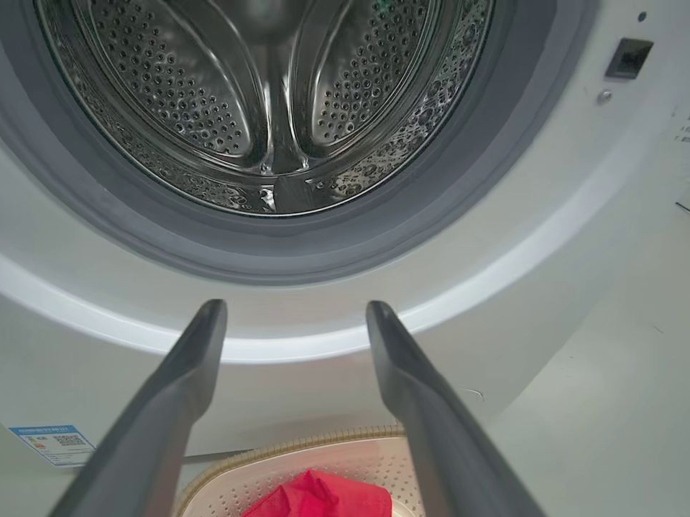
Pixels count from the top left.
the grey gasket @ 304,245 camera range: 0.262 meters
farther target (the spot at 231,68, the spot at 599,223): the spot at 231,68
the spot at 596,417 camera range: 0.554 meters
distance the grey gasket @ 304,245 to the spot at 451,228: 0.109 meters
